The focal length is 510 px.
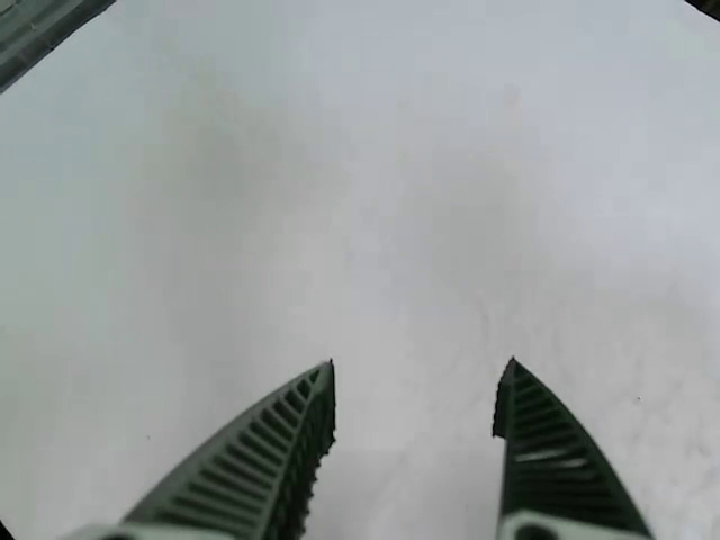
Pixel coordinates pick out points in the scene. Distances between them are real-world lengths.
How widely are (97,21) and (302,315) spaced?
0.943 feet

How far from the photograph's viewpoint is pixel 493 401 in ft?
1.060

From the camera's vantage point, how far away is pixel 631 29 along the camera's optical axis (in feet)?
1.296

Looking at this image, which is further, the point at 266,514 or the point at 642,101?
the point at 642,101

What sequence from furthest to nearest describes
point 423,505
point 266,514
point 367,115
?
point 367,115 → point 423,505 → point 266,514

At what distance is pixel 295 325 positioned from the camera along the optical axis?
1.102ft

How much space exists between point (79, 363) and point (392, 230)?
8.79 inches

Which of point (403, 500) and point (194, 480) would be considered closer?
point (194, 480)

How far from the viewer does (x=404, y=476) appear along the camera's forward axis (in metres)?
0.312

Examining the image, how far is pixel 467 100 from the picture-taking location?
0.380 m

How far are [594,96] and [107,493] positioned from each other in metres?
0.428

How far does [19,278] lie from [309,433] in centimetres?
32.1

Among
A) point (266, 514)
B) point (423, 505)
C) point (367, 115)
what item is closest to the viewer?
point (266, 514)

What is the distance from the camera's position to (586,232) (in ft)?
1.157

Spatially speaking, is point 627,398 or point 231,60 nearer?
point 627,398

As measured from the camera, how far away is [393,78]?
0.386 m

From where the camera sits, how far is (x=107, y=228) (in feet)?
1.161

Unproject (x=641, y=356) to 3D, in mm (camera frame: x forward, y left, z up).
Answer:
(331, -182, -55)

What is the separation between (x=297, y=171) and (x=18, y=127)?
0.210 metres

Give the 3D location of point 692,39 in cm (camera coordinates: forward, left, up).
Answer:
(39.2, -25.7, 18.0)

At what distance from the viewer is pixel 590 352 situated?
1.087 feet

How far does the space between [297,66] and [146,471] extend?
0.301m

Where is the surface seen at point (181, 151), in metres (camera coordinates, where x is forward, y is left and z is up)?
(0.370, 0.130, 0.087)
